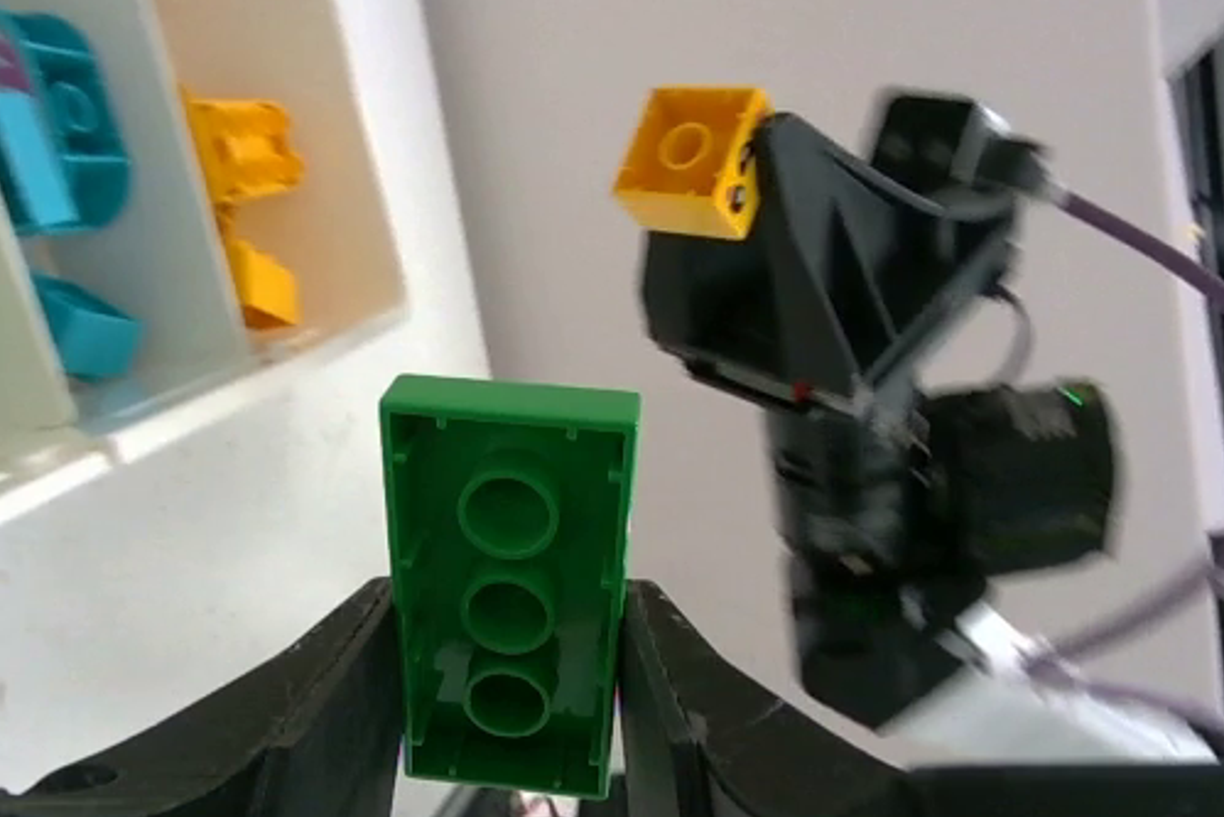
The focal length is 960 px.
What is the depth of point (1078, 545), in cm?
34.7
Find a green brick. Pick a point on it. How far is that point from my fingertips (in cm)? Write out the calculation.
Where the fingertips would meet: at (526, 599), depth ≈ 14.9 cm
Green brick: at (506, 474), depth ≈ 11.9 cm
Forward = object depth − fingertip depth = 11.9 − 14.9 = -3.0 cm
Right of the fingertips ≈ -0.1 cm
Down from the fingertips ≈ -1.9 cm
Straight-line distance = √(forward² + right² + down²) = √((-3.0)² + (-0.1)² + (-1.9)²) = 3.6 cm
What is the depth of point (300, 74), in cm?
35.0
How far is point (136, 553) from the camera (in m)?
0.34
